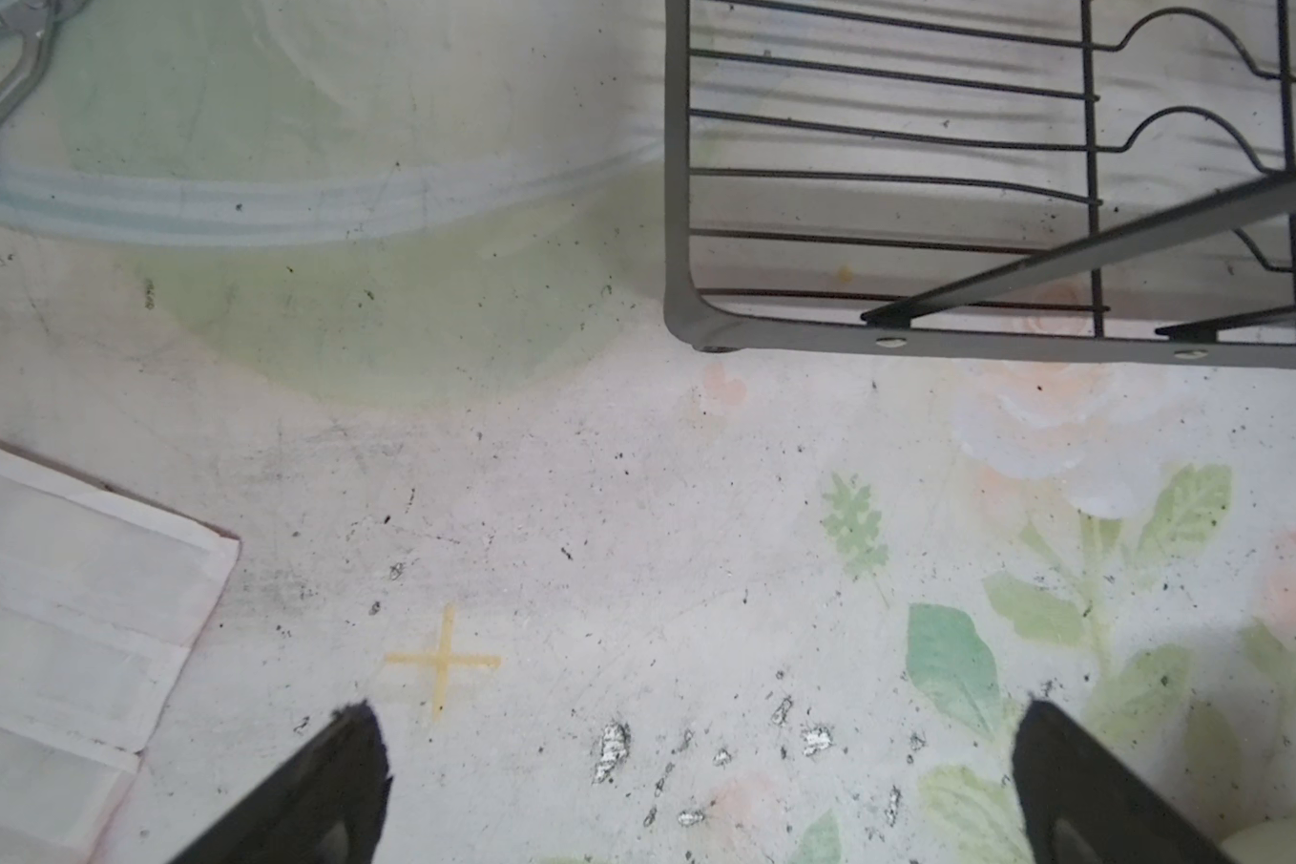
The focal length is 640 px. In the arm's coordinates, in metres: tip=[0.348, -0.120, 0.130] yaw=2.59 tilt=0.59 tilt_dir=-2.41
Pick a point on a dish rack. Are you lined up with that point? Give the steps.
Dish rack: pixel (1054, 123)
Spot straight below the gripper: (630, 584)
Error right in the image ~ 0.162 m
Error up in the image ~ 0.158 m
Image right, in the arm's axes = (cos(yaw), sin(yaw)) = (cos(2.59), sin(2.59)) = (-0.852, 0.524)
Image up, in the arm's axes = (-sin(yaw), cos(yaw)) = (-0.524, -0.852)
Move = error right * image right + error up * image up = 0.162 * (-0.852, 0.524) + 0.158 * (-0.524, -0.852) = (-0.221, -0.050) m
New position = tip + move = (0.348, -0.120) + (-0.221, -0.050) = (0.127, -0.170) m
Length of the move = sqrt((-0.221)**2 + (-0.050)**2) = 0.227 m
Lined up (within 0.02 m)? 0.227 >= 0.02, so no
